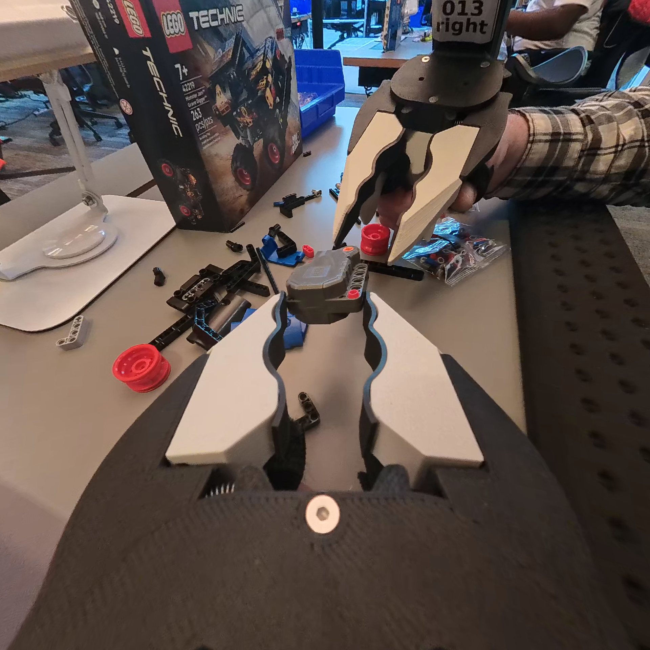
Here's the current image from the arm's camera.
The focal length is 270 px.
Input: how far away is the point at <112, 75> from the camera in this shot
(a) 23.1 centimetres (b) 44.0 centimetres (c) 83.8 centimetres (d) 12.2 centimetres
Output: a
Input: Is the point at <616, 615> more distant from the camera than 6 centimetres?
(a) No (b) Yes
Output: b
Input: The point at <114, 182> closer than the point at <638, 331>?
(a) Yes (b) No
Output: b
Input: If I'm looking through this camera, how far away is the point at <209, 31>?
(a) 11.4 centimetres (b) 24.4 centimetres
Output: b
Input: How far back from the lens is the point at <588, 334>?
(a) 8.7 centimetres (b) 19.9 centimetres (c) 5.8 centimetres (d) 13.2 centimetres
Output: b
